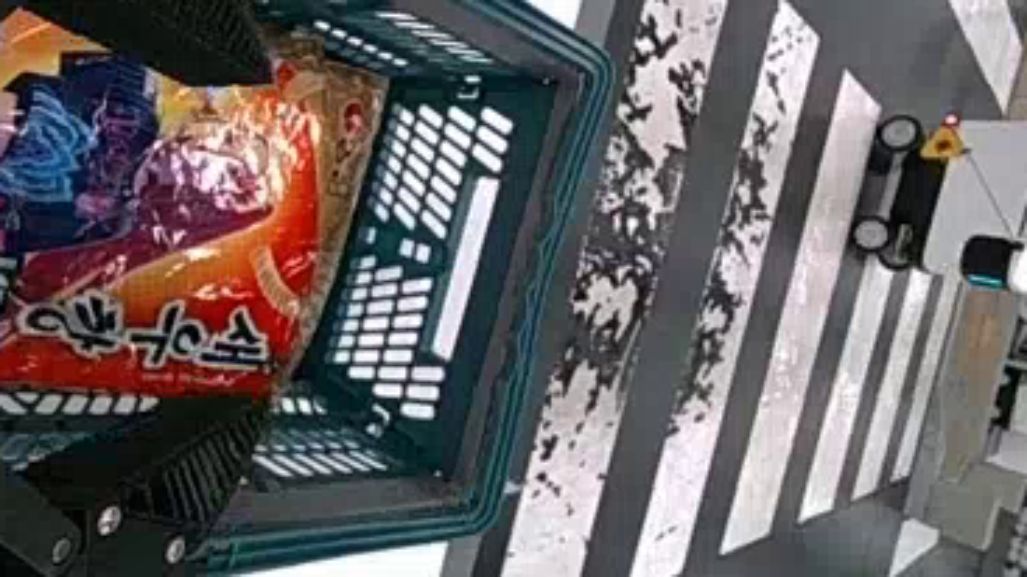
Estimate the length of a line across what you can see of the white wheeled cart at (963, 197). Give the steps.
Actual size ≈ 70.7 cm
Edges: (948, 273), (978, 122)
Size in pixels = √((978 − 948)² + (273 − 122)²) = 154 px
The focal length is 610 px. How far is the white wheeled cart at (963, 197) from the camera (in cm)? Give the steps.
Depth = focal length × actual size ÷ size in pixels = 610 × 70.7 ÷ 154 = 280.0 cm
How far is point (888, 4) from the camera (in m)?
2.84
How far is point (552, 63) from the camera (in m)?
0.24
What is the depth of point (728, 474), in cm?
261.6
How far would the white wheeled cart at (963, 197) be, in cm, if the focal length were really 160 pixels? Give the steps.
Depth = focal length × actual size ÷ size in pixels = 160 × 70.7 ÷ 154 = 73.5 cm
